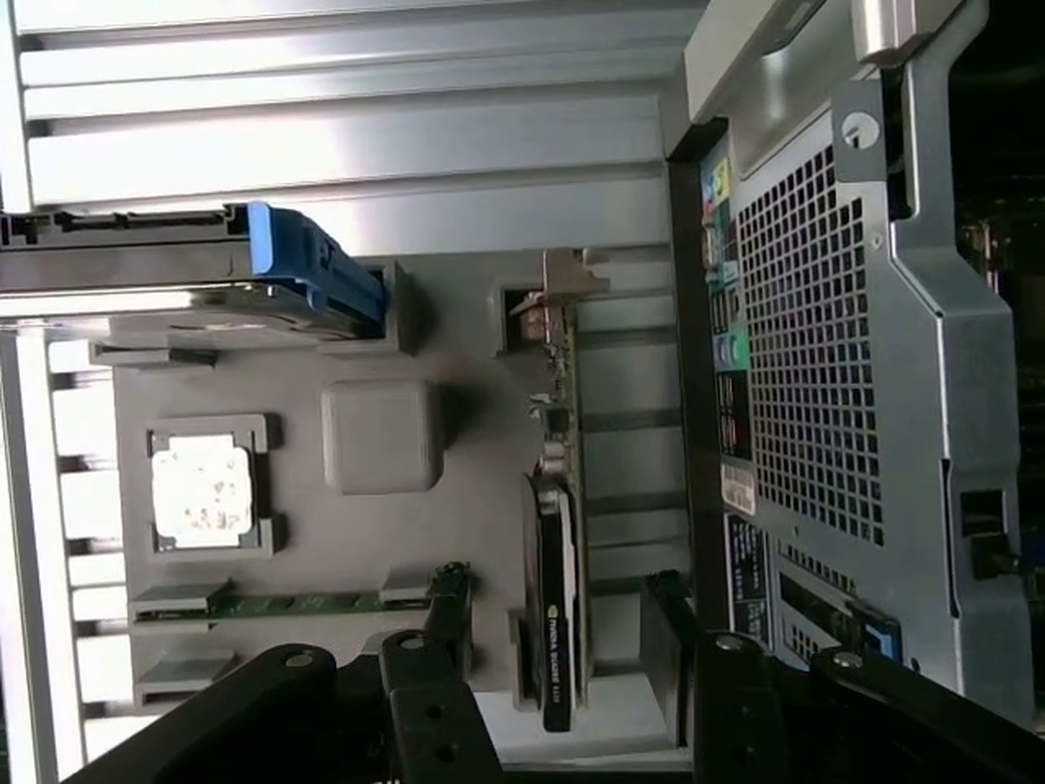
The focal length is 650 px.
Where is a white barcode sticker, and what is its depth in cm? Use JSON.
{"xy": [738, 482], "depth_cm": 27.2}
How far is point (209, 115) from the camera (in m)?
0.305
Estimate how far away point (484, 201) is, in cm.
30.5
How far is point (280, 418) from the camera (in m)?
0.300
